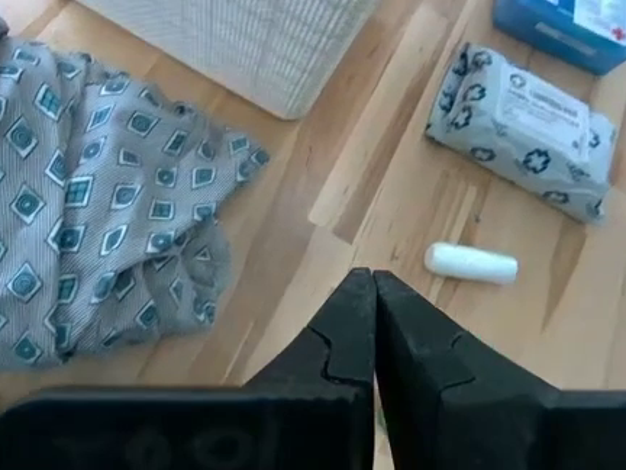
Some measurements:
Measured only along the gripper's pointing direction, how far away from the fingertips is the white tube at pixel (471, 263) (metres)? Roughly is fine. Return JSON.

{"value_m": 0.26}

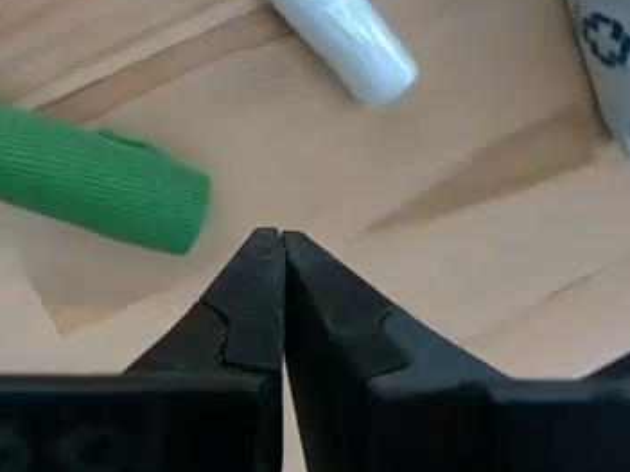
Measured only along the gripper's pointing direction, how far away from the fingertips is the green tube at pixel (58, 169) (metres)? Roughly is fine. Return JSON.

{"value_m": 0.09}

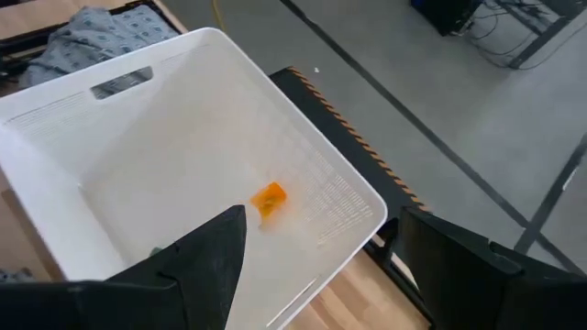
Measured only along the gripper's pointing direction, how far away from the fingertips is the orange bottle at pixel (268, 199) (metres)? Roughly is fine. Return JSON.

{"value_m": 0.38}

